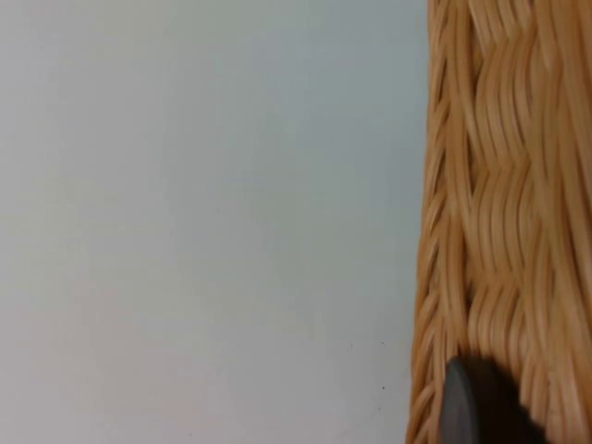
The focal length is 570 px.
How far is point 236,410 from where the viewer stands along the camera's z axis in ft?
0.833

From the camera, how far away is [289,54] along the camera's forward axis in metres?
0.286

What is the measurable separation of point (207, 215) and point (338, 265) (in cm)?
7.0

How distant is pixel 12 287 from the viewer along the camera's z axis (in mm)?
226

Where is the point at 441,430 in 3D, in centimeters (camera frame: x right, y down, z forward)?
(3.0, 4.2, 12.2)

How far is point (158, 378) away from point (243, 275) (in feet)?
0.190

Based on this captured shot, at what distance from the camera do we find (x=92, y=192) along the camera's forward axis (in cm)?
24.1

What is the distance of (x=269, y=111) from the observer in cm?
27.8

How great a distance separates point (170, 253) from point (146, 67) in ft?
0.278

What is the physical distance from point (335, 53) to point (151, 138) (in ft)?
0.350

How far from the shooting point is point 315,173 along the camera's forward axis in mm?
283

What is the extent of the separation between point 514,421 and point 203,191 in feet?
0.633

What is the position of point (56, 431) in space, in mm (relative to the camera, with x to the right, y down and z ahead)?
(-96, 79, 226)

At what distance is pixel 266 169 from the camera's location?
274 mm

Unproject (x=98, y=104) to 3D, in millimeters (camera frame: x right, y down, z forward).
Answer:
(-87, -55, 247)

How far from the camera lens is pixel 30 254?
0.230 m

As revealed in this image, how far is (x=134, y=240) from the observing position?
0.246 metres

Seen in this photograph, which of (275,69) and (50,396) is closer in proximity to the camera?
(50,396)

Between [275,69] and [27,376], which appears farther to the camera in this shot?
[275,69]

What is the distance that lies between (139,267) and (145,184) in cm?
3.7
